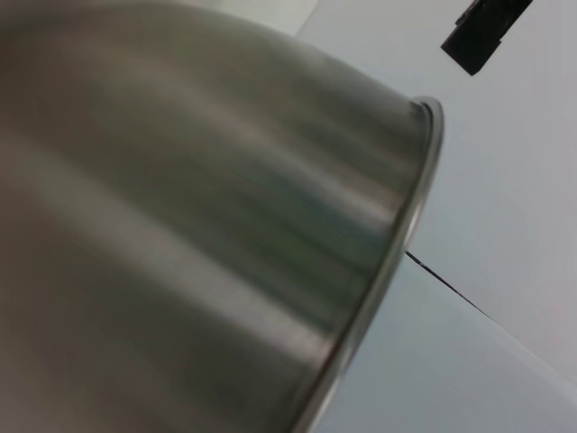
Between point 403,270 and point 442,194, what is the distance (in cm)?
13.2

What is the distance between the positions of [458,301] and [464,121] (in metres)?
0.291

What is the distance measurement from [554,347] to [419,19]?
1.786 feet

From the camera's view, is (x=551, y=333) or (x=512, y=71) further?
(x=551, y=333)

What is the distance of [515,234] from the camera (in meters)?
0.803

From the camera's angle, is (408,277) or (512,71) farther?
(408,277)

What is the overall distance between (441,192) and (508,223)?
10.4 cm

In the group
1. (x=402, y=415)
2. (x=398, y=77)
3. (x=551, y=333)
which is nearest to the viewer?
(x=402, y=415)

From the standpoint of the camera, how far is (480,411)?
713 mm

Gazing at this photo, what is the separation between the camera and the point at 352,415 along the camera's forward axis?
601 millimetres

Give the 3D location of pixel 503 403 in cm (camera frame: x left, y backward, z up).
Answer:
(-28.3, -74.7, -25.2)

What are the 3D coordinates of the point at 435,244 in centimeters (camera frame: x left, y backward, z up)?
(-22.0, -85.7, -4.3)

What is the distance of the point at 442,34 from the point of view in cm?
70.8

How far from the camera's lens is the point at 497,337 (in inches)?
33.35

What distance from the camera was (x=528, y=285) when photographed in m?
0.833

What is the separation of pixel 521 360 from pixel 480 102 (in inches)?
15.70

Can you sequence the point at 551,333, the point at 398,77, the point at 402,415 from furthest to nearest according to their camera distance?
1. the point at 551,333
2. the point at 398,77
3. the point at 402,415

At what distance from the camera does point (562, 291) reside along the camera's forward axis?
2.689 feet

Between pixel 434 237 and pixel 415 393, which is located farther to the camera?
pixel 434 237

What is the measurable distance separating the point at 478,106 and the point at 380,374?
373 mm

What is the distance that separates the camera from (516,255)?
0.818m

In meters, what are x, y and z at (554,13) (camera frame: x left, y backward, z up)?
(-0.308, -0.653, 0.242)

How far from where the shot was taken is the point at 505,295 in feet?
2.809
